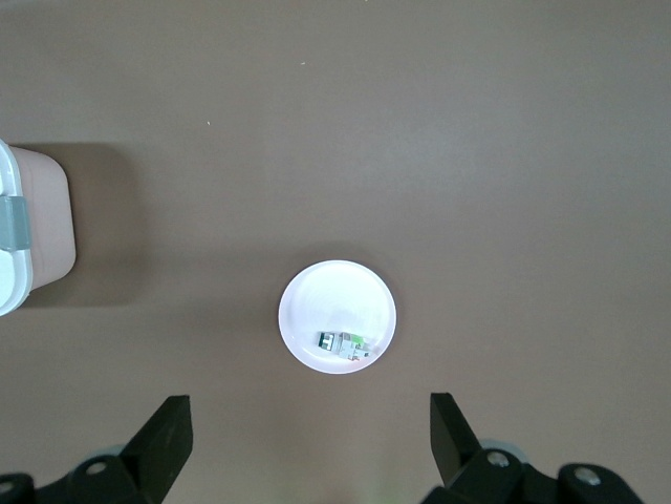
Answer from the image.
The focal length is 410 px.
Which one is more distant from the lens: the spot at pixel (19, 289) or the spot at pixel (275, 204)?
Farther: the spot at pixel (275, 204)
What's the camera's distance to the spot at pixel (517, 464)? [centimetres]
10.2 cm from the camera.
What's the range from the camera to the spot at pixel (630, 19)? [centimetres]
Roughly 58.5 cm.
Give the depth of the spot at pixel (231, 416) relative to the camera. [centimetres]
68.4 cm, roughly.
